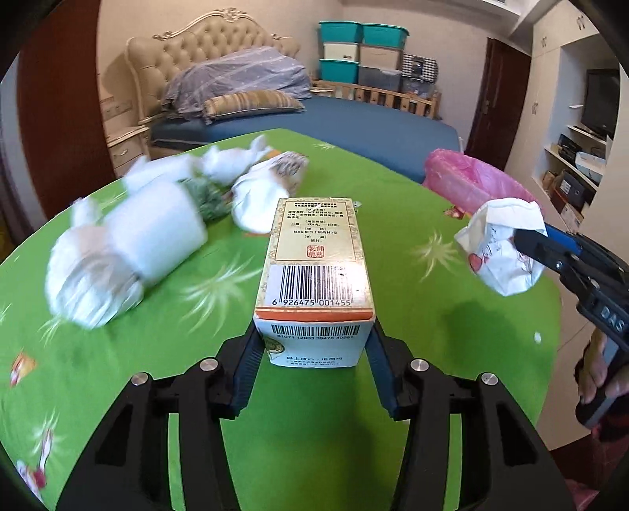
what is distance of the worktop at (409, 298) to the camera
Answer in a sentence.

Along the camera's viewing axis, the worktop at (409, 298) is 16.9 cm out.

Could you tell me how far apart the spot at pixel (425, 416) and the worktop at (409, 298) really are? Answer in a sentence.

The real-world distance between the spot at pixel (425, 416) and the worktop at (409, 298) is approximately 12.4 cm.

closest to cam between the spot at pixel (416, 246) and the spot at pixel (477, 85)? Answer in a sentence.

The nearer to the camera, of the spot at pixel (416, 246) and the spot at pixel (477, 85), is the spot at pixel (416, 246).

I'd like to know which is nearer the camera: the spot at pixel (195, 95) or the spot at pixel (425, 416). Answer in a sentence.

Checking the spot at pixel (195, 95) against the spot at pixel (425, 416), the one with less depth is the spot at pixel (425, 416).

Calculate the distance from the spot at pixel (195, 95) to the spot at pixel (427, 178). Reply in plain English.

Straight-line distance, the spot at pixel (195, 95) to the spot at pixel (427, 178): 153.9 cm.

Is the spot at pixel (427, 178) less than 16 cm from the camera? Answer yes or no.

no

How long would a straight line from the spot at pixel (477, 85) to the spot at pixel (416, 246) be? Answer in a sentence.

The Euclidean distance from the spot at pixel (477, 85) to the spot at pixel (416, 246) measures 407.9 cm.

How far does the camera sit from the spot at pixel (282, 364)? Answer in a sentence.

The camera is separated from the spot at pixel (282, 364) by 12.4 cm.

